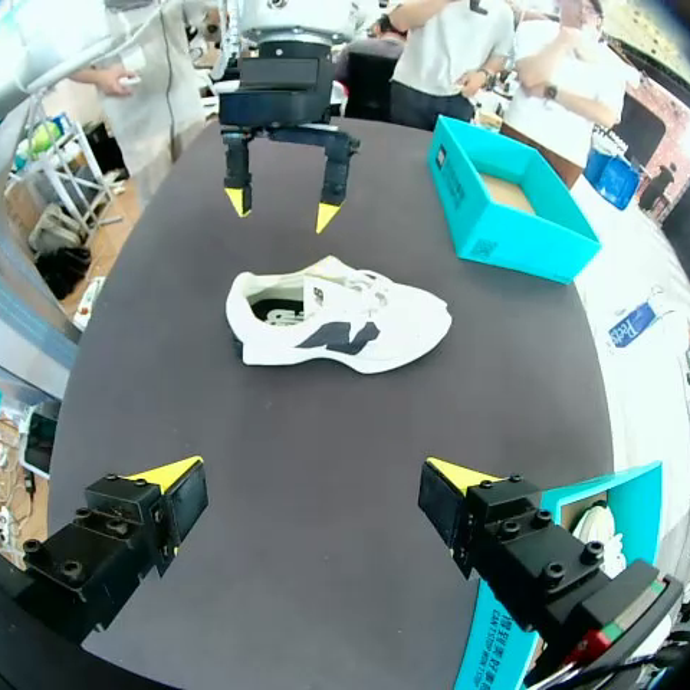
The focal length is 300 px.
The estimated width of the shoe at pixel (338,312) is 0.118 metres.
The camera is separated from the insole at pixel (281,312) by 0.381 metres.
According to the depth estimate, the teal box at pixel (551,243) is 0.396 metres from the camera.
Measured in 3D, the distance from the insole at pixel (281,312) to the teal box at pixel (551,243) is 0.492 metres.
